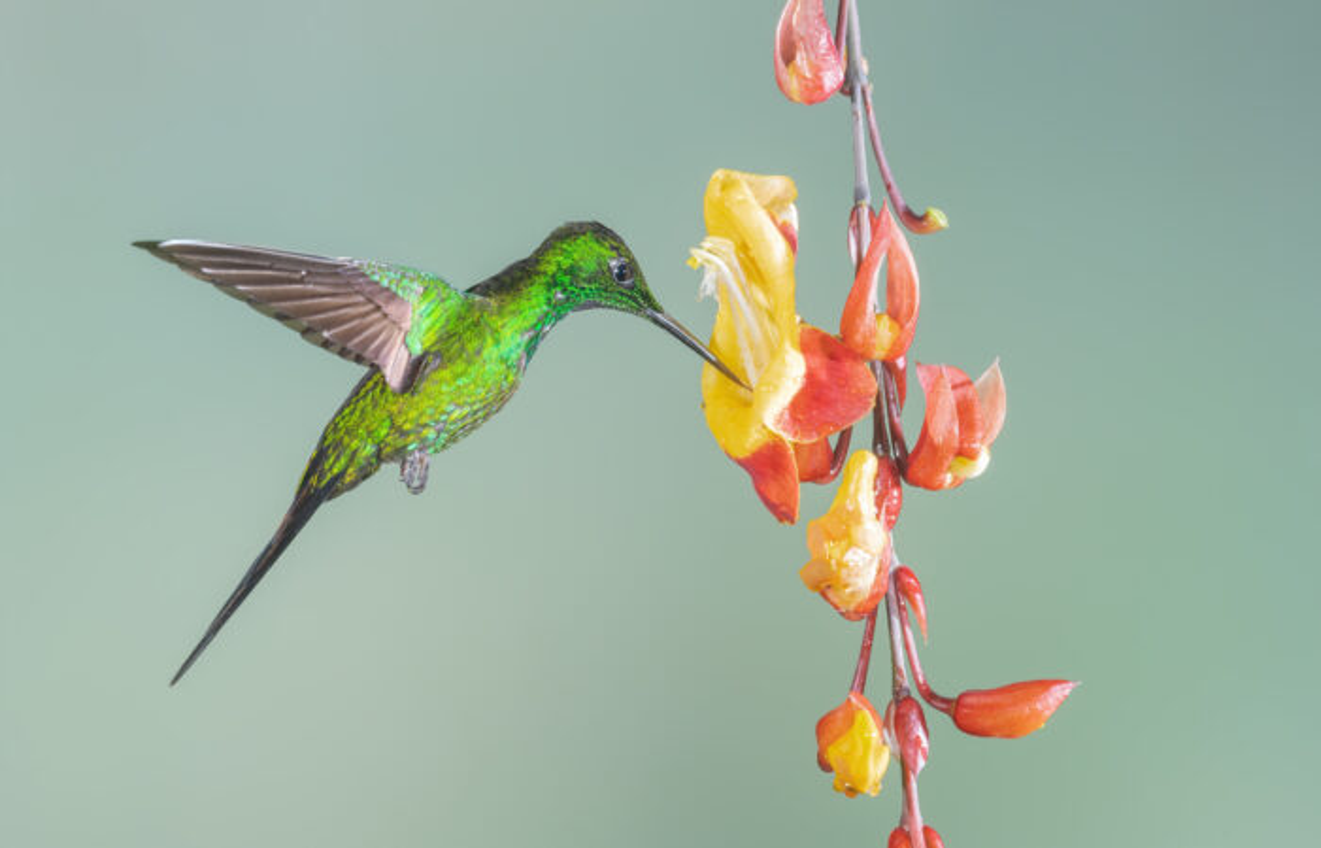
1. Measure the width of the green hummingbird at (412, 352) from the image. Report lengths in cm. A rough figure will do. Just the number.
4
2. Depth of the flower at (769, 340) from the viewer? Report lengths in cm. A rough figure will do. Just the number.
38
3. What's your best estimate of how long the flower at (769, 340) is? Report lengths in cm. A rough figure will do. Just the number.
7
